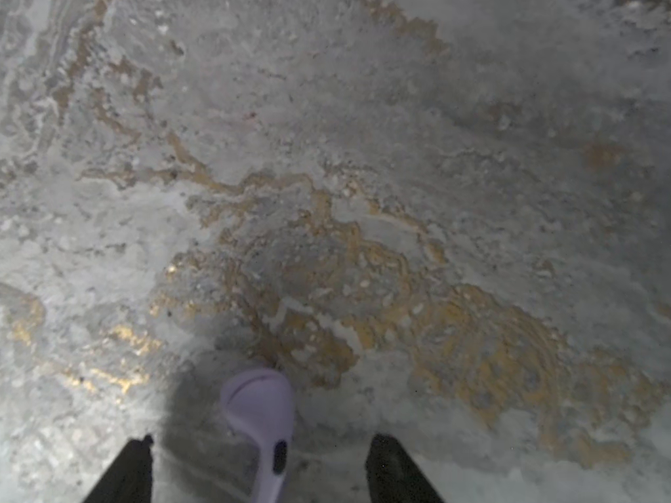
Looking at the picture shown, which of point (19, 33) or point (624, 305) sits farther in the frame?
point (624, 305)

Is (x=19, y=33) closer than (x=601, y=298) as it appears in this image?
Yes

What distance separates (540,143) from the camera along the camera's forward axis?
114 mm

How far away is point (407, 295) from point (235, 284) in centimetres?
4.1

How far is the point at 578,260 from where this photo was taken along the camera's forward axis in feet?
0.384

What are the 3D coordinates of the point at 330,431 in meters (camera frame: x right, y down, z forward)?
(-0.002, 0.040, 0.110)

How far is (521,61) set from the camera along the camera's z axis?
4.39 inches

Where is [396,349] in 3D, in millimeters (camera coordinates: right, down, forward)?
(13, 22, 112)

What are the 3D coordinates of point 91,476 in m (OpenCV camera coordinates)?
(-0.059, 0.051, 0.102)

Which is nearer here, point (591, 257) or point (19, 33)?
point (19, 33)

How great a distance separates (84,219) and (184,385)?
45 millimetres

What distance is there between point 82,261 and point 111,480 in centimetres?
4.7

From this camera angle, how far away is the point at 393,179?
109 millimetres

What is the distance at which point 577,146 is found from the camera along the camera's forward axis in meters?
0.115

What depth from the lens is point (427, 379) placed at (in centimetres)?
11.3

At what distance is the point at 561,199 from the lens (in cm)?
11.5

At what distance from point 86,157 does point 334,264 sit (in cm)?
6.5

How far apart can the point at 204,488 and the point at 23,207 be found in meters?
0.077

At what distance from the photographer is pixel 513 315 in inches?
4.54

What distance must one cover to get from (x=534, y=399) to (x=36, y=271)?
0.404ft

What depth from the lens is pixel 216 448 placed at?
0.106m
